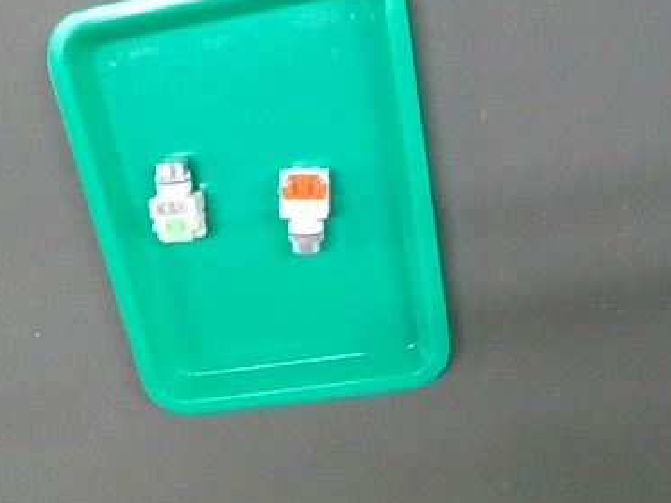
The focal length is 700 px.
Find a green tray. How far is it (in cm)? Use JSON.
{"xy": [251, 76], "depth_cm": 52.6}
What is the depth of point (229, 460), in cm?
65.4
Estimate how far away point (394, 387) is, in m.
0.581
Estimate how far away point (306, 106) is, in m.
0.531
